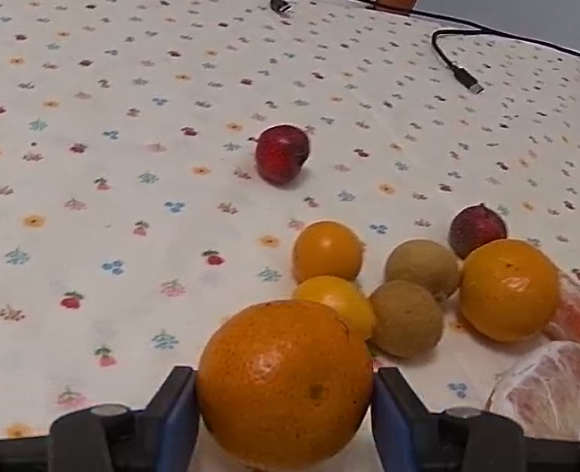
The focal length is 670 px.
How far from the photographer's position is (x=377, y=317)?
0.22 metres

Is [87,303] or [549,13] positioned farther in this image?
[549,13]

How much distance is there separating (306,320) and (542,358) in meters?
0.11

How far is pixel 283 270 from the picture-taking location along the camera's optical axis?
245 mm

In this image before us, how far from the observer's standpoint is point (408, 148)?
354 mm

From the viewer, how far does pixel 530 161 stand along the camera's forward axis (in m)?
0.39

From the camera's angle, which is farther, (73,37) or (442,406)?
(73,37)

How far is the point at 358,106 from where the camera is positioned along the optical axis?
37.8cm

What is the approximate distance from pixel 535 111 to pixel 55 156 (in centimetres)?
35.0

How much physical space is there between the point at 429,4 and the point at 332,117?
148.5 cm

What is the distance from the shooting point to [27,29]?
1.139 ft

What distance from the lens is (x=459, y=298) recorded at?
244 millimetres

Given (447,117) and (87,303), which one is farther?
(447,117)

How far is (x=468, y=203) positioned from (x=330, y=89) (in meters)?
0.12

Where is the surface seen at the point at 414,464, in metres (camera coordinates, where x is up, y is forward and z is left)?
(-0.038, 0.104, -0.020)

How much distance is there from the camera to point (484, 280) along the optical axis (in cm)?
23.5

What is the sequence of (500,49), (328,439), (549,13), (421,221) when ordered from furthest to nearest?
(549,13)
(500,49)
(421,221)
(328,439)

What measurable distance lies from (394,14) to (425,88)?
0.526ft

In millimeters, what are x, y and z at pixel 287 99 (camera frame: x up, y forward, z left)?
(75, 362, 1)

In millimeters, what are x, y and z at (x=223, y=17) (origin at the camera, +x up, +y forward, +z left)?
(151, 442, 46)

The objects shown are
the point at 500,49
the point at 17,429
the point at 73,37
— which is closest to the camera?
the point at 17,429

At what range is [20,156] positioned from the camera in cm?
25.2

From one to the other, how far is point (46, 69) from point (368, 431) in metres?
0.24
